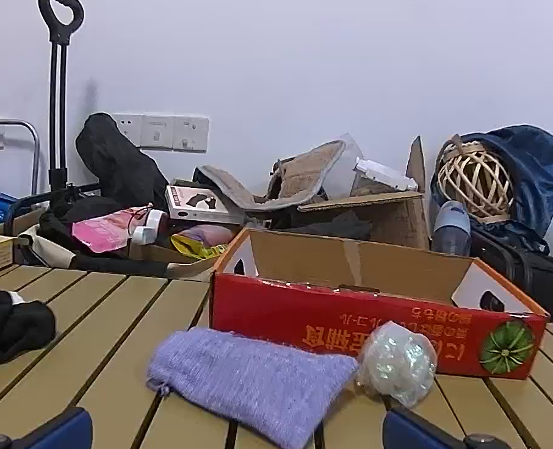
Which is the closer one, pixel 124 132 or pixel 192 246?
pixel 192 246

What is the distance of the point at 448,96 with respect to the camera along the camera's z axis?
113.2 centimetres

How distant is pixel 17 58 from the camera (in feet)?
3.625

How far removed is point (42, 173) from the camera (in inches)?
45.01

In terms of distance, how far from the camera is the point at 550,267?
0.815 metres

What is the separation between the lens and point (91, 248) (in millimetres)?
719

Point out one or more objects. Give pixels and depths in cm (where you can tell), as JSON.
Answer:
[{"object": "trolley handle", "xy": [60, 74], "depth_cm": 90.7}, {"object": "folded lilac knitted cloth", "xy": [255, 379], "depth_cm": 30.6}, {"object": "red cardboard box", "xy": [365, 327]}, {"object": "crumpled clear plastic wad", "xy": [397, 365]}, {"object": "slatted tan table", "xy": [96, 355], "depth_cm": 37.1}, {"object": "woven rattan ball", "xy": [475, 183], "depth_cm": 99.6}]

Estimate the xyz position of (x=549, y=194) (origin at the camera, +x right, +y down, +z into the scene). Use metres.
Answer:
(0.648, -0.094, 0.947)

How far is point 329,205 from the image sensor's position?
72.0 cm

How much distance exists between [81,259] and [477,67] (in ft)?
3.550

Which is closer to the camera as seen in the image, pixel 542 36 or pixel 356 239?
pixel 356 239

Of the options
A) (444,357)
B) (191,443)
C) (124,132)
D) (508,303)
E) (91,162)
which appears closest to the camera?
(191,443)

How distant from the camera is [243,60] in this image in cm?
112.4

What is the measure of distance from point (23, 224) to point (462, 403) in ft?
2.578

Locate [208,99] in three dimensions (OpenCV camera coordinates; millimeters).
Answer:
(-169, -326, 1142)

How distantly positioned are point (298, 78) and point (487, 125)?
525 millimetres

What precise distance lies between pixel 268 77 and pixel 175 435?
1.002 meters

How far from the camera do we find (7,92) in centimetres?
112.0
